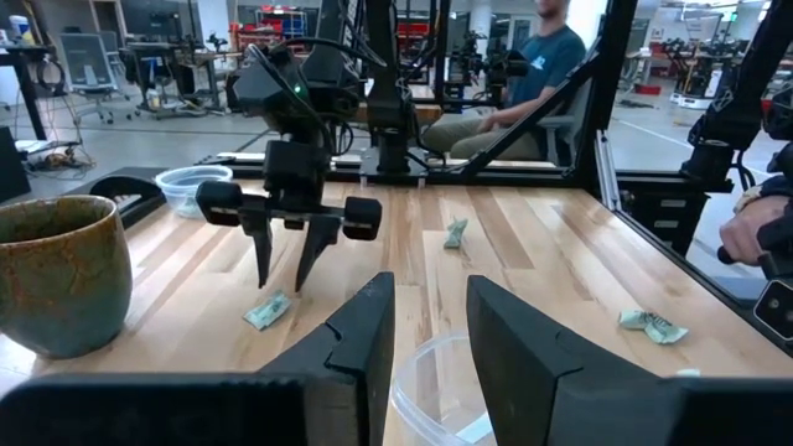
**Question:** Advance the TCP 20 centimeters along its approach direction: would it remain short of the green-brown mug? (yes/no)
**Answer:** no

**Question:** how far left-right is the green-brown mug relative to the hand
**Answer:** left by 25 centimeters

